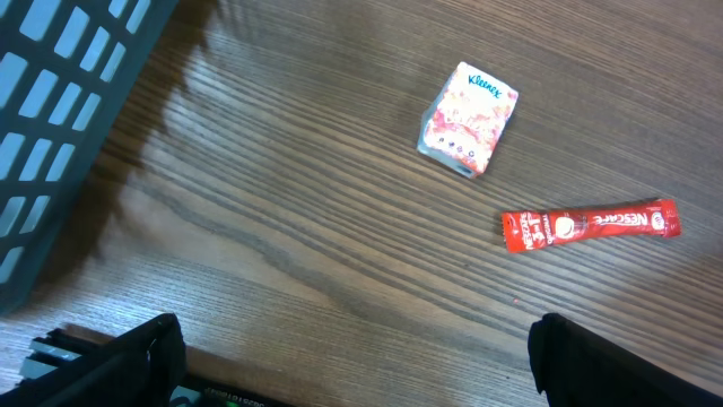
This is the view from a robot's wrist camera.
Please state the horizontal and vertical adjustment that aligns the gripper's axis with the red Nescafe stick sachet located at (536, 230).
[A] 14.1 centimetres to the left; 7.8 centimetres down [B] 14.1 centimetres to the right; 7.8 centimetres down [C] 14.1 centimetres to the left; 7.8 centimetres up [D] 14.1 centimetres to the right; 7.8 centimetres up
B

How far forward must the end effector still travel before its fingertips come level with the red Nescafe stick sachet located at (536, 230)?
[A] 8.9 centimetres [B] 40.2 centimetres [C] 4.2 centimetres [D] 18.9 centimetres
D

